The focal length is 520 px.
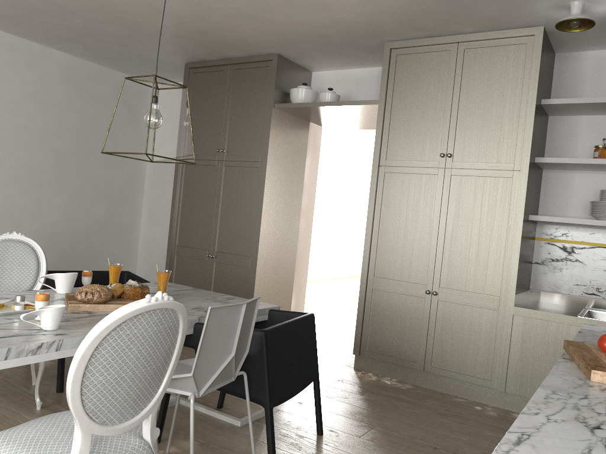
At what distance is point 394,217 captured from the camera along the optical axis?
3.70m

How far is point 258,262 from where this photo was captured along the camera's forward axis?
4303 mm

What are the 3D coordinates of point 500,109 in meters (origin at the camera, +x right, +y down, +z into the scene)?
(1.26, -0.75, 3.34)

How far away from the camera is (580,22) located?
2.90 m

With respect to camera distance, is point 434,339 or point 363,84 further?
point 363,84

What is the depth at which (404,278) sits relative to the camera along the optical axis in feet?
11.9

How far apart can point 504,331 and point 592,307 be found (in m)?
0.70

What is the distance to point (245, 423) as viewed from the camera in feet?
8.63

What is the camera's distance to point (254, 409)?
2.85 m

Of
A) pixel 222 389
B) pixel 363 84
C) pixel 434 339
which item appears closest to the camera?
pixel 222 389

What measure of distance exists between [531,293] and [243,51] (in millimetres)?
2901

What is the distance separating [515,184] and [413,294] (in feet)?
3.20

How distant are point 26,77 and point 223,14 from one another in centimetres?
220

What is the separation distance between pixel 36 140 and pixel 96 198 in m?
0.83

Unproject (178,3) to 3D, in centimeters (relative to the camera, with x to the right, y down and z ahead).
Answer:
(-81, -146, 342)

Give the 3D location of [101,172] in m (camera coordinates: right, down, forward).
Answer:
(-2.06, -0.55, 5.36)

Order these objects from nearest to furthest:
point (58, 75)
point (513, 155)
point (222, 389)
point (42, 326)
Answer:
point (42, 326)
point (222, 389)
point (513, 155)
point (58, 75)

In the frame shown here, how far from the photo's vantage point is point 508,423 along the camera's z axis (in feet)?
9.91

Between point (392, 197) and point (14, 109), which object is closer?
point (392, 197)

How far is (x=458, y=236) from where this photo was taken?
345 centimetres

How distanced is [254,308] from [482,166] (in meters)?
2.01

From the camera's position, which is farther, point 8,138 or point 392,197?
point 8,138

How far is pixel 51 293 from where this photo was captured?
2.51 m
